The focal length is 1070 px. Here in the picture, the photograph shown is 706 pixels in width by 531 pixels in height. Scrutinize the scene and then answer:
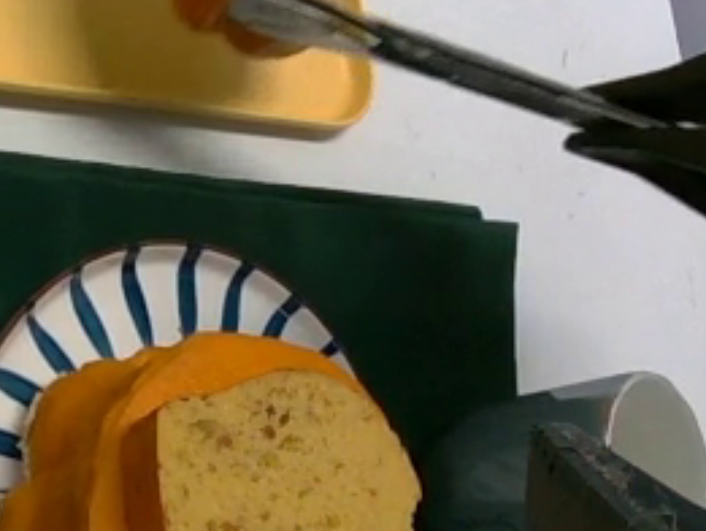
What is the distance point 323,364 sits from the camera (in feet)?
1.11

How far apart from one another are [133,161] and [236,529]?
200mm

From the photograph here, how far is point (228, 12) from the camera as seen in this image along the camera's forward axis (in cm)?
38.5

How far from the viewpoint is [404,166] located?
560 mm

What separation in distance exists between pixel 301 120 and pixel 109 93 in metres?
0.10

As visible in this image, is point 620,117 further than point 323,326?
No

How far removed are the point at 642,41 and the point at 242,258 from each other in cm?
46.1

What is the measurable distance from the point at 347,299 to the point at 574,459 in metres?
0.35

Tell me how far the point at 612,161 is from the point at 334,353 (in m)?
0.14

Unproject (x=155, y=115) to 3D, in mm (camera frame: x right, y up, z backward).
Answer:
(-84, 63, -450)

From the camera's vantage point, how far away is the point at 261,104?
0.49 m

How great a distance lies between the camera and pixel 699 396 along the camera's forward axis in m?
0.73

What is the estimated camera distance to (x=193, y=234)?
421 millimetres

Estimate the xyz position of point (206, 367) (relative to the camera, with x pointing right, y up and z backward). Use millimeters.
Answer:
(-44, -30, -314)

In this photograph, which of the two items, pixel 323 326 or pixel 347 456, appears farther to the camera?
pixel 323 326

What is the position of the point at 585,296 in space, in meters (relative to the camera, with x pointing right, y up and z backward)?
(0.140, -0.019, -0.657)

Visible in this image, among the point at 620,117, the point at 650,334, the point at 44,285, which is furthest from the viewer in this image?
the point at 650,334

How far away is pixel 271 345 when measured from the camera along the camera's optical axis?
332mm

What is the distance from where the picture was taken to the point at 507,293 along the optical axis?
55.5 cm

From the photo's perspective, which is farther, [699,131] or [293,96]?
[293,96]

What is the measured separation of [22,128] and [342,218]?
146mm

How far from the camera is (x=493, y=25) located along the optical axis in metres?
0.65

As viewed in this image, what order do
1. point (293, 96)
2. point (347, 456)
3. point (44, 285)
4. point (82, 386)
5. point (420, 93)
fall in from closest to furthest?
point (347, 456)
point (82, 386)
point (44, 285)
point (293, 96)
point (420, 93)
